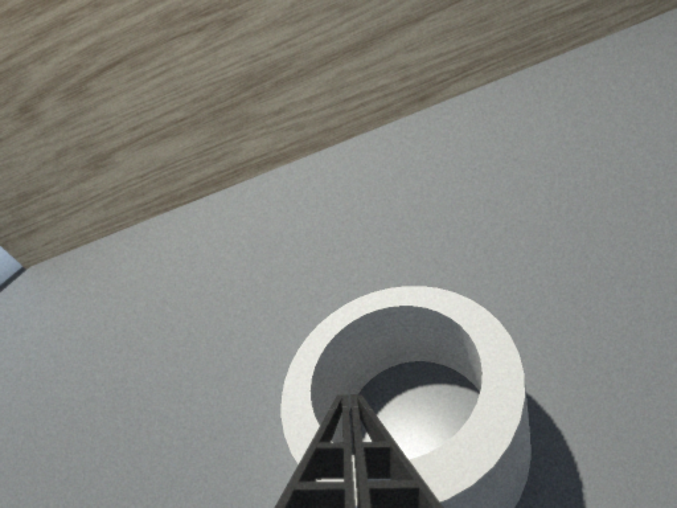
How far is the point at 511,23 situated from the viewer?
536 mm

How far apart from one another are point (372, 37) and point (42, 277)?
0.694 meters

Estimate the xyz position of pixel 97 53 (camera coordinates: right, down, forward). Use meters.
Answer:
(-0.360, -0.299, 0.512)

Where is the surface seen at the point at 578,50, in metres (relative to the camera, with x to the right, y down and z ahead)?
(0.385, -0.325, 0.550)

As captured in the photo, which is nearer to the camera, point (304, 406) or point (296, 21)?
point (304, 406)

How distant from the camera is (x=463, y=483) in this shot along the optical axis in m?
0.109

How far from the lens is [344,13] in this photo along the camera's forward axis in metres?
0.511

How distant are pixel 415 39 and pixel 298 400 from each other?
57.1cm

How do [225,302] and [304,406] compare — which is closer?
[304,406]

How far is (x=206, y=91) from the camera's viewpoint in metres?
0.552

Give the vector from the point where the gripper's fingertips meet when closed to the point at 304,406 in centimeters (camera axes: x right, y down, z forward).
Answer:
(-1.9, 1.5, 2.9)

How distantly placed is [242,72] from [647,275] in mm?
562

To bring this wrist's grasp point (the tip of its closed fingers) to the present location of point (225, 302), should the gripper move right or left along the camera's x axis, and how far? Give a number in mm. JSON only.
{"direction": "left", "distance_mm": 114}

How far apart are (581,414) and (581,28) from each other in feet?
2.124

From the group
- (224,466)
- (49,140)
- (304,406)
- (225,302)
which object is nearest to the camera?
(304,406)

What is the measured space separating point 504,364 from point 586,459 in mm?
56

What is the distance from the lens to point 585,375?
167mm

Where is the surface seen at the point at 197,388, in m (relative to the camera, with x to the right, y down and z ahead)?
(-0.104, 0.099, 0.254)

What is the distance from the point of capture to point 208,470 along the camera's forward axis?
7.80 inches

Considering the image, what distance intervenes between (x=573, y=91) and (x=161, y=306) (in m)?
0.556

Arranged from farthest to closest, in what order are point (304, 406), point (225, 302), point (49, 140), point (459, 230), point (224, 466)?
point (49, 140), point (225, 302), point (459, 230), point (224, 466), point (304, 406)

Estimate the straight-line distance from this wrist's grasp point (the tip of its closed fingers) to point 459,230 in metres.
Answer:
0.208

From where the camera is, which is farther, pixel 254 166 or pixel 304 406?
pixel 254 166

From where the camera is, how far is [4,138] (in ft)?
1.851

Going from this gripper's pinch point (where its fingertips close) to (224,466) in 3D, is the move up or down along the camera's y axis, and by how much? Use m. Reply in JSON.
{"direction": "down", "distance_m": 0.069}

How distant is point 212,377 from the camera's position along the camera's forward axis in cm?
25.7

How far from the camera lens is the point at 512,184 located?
1.043 ft
